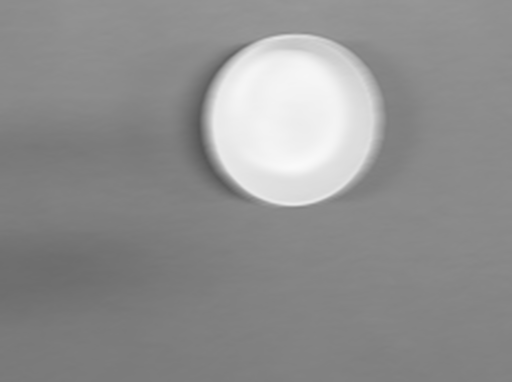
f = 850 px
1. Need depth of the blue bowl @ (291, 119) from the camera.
Roughly 23.8 in
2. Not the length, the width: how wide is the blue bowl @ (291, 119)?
Roughly 4.8 in
